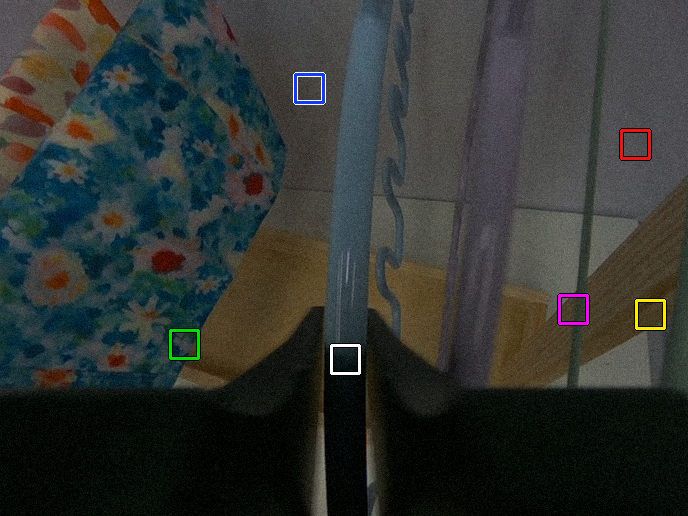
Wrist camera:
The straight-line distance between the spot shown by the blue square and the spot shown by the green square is 322 mm.
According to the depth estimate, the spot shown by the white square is 103 mm from the camera.
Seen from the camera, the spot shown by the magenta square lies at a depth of 308 mm.
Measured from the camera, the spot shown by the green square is 347 mm away.
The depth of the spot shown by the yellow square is 195 mm.
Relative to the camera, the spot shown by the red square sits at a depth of 479 mm.
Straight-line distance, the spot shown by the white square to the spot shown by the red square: 526 mm.
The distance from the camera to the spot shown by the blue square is 494 mm.
